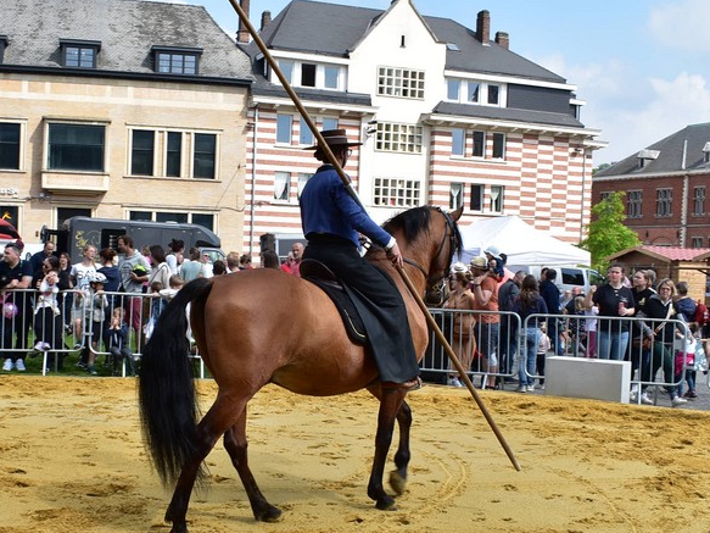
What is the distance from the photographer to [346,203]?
738cm

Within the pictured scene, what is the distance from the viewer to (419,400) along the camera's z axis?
14.0 meters

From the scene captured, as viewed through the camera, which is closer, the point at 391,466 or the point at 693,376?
the point at 391,466

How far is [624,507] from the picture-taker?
797cm

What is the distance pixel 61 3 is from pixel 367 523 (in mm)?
42147

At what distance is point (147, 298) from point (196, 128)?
29089mm

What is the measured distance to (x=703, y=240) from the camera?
77.4m

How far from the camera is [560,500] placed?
8100 millimetres

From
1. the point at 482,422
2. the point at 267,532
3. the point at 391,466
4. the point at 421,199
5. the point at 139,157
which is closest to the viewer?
the point at 267,532

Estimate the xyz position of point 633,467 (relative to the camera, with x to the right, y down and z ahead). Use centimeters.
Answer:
(277, 201, 967)

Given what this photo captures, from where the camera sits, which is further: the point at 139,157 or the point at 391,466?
the point at 139,157

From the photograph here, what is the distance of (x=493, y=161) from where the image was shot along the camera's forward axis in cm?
5199

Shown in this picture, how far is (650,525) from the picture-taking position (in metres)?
7.46

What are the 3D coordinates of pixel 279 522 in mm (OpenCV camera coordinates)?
(-561, 1904, 6979)

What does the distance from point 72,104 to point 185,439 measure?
38.4 m

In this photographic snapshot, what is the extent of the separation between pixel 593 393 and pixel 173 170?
31590 mm

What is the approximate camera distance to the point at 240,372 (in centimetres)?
664

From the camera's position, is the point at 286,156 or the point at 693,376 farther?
the point at 286,156

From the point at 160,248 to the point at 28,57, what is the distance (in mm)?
28811

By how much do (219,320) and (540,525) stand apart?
2913mm

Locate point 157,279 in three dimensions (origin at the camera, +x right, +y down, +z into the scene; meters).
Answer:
(-3.39, 0.23, 16.11)

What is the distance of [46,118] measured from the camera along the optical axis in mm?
41595

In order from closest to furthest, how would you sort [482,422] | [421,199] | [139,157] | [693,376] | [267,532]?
[267,532] → [482,422] → [693,376] → [139,157] → [421,199]
